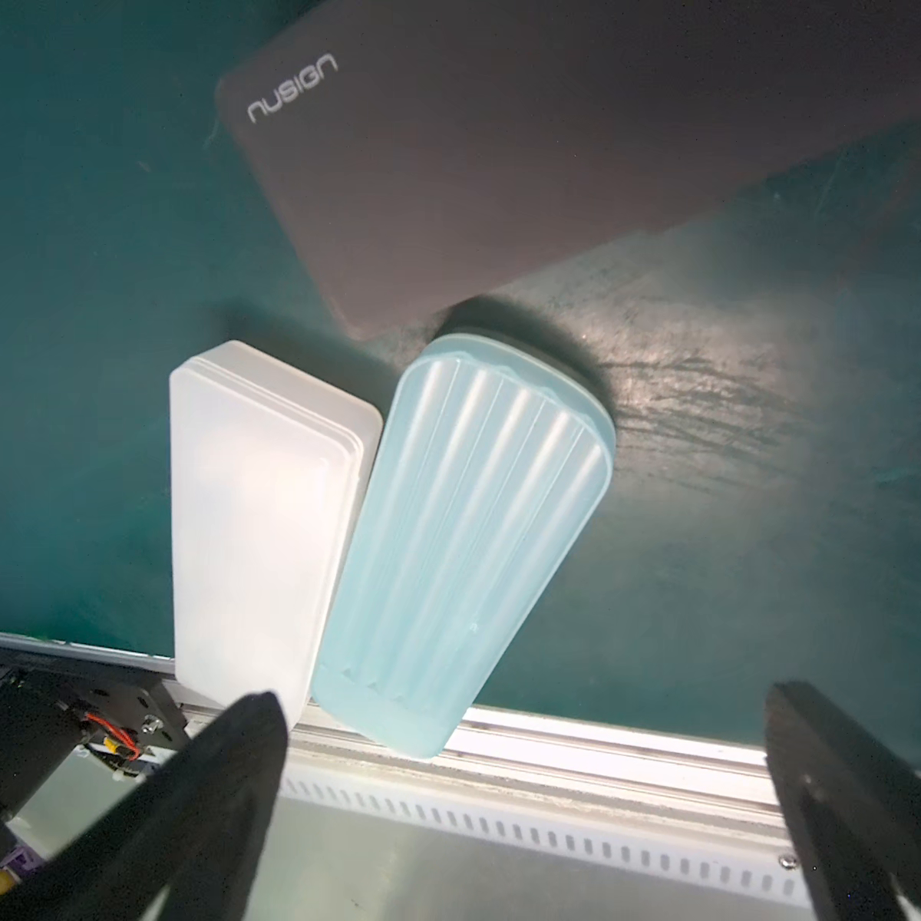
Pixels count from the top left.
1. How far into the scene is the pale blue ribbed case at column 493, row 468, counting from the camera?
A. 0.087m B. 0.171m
B. 0.171m
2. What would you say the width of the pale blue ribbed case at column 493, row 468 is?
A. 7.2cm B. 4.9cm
A. 7.2cm
